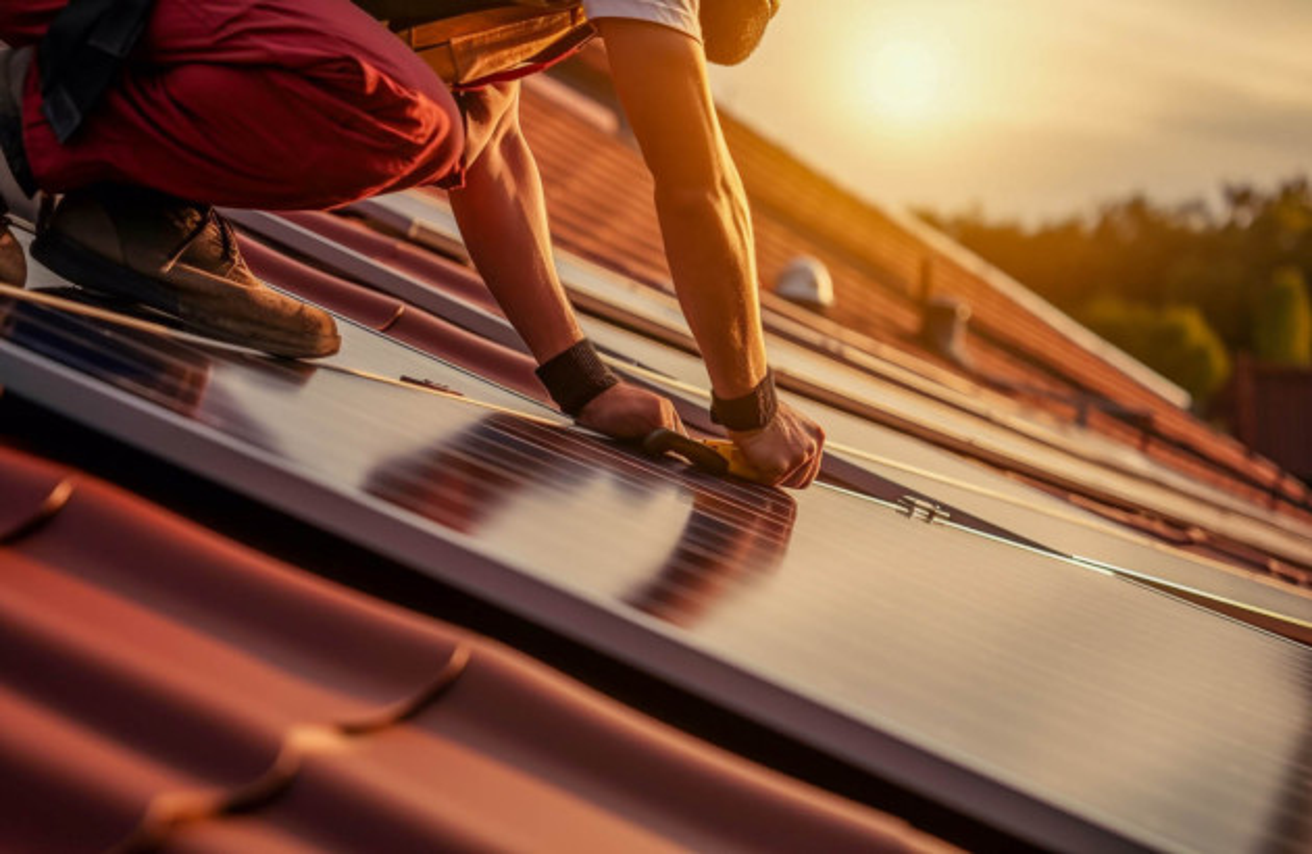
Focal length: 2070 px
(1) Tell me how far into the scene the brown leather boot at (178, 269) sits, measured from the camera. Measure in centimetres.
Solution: Somewhere near 192.8 centimetres.
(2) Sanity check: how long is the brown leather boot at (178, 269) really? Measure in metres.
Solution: I make the brown leather boot at (178, 269) about 0.295 metres.
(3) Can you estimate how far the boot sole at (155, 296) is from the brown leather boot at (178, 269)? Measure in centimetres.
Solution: Straight line: 3.3 centimetres.
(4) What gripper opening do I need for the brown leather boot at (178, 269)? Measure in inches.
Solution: 4.2 inches or so.
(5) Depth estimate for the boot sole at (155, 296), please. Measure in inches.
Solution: It's roughly 75.9 inches from the lens.
